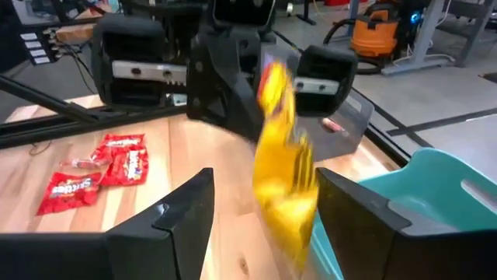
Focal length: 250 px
Would taping a card over the left half of the image leave the red packet located at column 71, row 190 mostly uncovered? Format: JSON -> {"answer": "no"}
If a vertical line through the gripper splits the frame and I delete the piece holding the red packet located at column 71, row 190, is it the right or left piece that gets deleted? Format: JSON -> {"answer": "left"}
First claim: the red packet located at column 71, row 190 is closer to the camera than the yellow candy packet located at column 285, row 183. Second claim: the yellow candy packet located at column 285, row 183 is closer to the camera than the red packet located at column 71, row 190. Which should be rejected, the second claim or the first claim? Format: JSON -> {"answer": "the first claim"}
